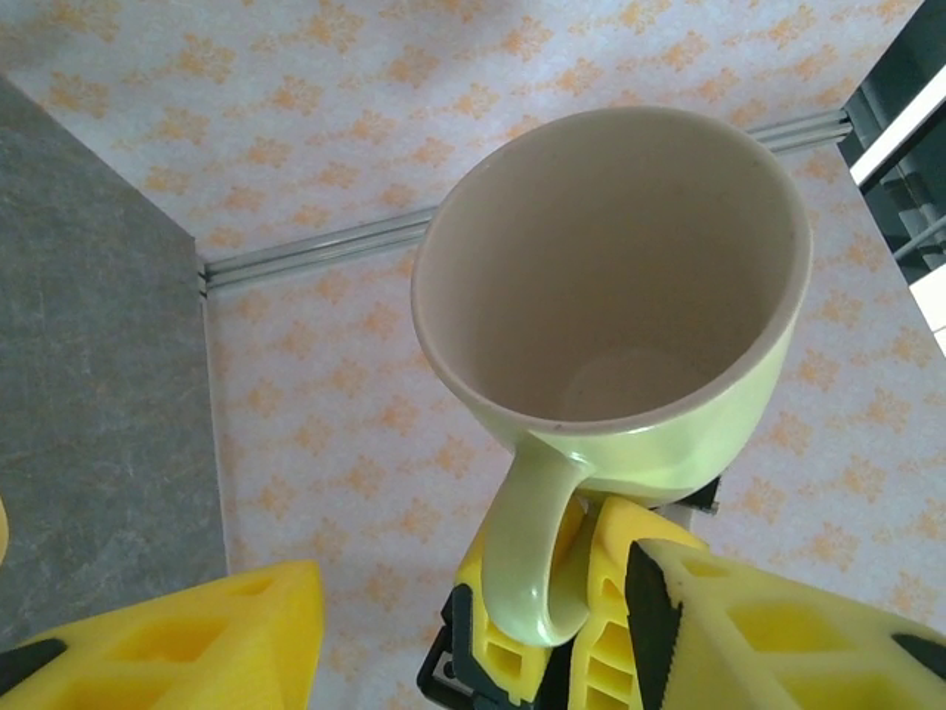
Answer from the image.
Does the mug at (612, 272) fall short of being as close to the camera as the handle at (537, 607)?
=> yes
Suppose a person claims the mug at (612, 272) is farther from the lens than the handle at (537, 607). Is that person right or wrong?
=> right
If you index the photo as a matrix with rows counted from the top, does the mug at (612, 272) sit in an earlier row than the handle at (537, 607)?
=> yes
